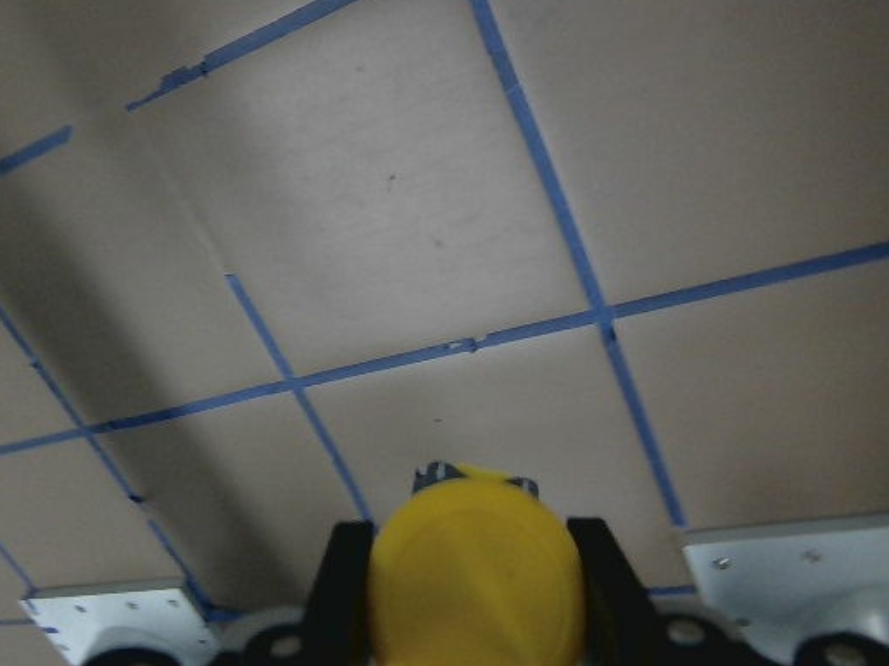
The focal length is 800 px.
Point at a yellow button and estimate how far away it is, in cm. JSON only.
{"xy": [475, 565], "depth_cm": 14.2}
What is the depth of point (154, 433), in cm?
70.4
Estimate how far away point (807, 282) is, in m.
0.460
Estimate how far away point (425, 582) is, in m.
0.142
